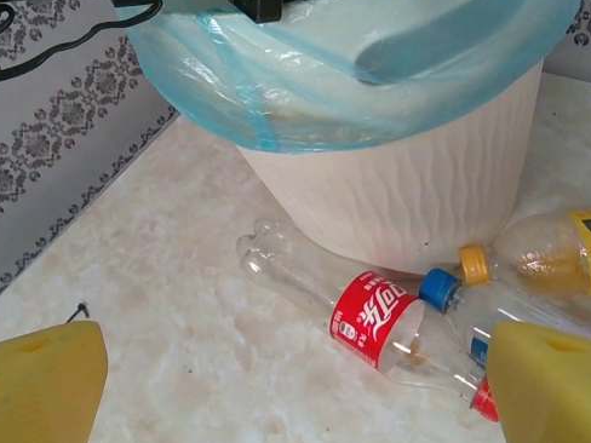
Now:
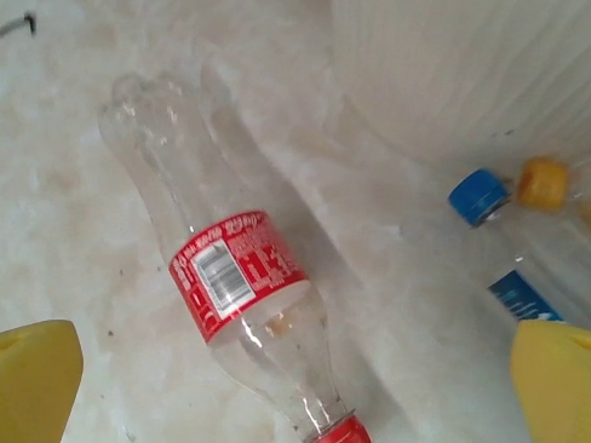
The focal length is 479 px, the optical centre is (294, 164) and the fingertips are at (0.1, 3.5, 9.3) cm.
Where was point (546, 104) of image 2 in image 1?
[432, 223]
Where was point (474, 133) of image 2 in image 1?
[406, 252]
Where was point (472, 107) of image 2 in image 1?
[392, 240]
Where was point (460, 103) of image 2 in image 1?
[383, 241]
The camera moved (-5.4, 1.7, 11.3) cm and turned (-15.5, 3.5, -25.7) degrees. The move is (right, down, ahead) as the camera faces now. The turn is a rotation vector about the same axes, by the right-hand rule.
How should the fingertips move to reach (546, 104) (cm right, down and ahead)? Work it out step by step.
Match in image 1: (432, 223)
Lens distortion: small
With the camera's turn undone = (432, 223) rotated by (15.5, -3.5, 25.7) degrees = (390, 144)
Parallax in x = 390 - 546 = -156 px
Pixels from centre = 390 - 294 = 96 px
Depth = (focal length * move right - pixels from centre * move ahead) / parallax = (479 * (-5.4) - 96 * 11.3) / (-156) = (-2586.6 - 1084.8) / (-156) = -3671.4 / (-156) = 23.5 cm
Right of the camera = (x - centre x) * depth / focal length = (546 - 294) * 23.5 / 479 = 12.4 cm
Down from the camera = (y - centre y) * depth / focal length = (104 - 164) * 23.5 / 479 = -2.9 cm
From the fingertips = (right, down, depth) - fingertips = (12.4, -2.9, 23.5) - (0.1, 3.5, 9.3) = (12.3, -6.4, 14.2) cm
Between the fingers? no
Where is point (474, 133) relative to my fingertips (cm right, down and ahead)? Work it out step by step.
Match in image 1: (406, 252)
Lens distortion: small
With the camera's turn undone = (406, 252) rotated by (15.5, -3.5, 25.7) degrees = (355, 157)
Parallax in x = 355 - 474 = -119 px
Pixels from centre = 355 - 294 = 61 px
Depth = (focal length * move right - pixels from centre * move ahead) / parallax = (479 * (-5.4) - 61 * 11.3) / (-119) = (-2586.6 - 689.3) / (-119) = -3275.9 / (-119) = 27.5 cm
Right of the camera = (x - centre x) * depth / focal length = (474 - 294) * 27.5 / 479 = 10.3 cm
Down from the camera = (y - centre y) * depth / focal length = (133 - 164) * 27.5 / 479 = -1.8 cm
From the fingertips = (right, down, depth) - fingertips = (10.3, -1.8, 27.5) - (0.1, 3.5, 9.3) = (10.2, -5.3, 18.2) cm
Between the fingers? no
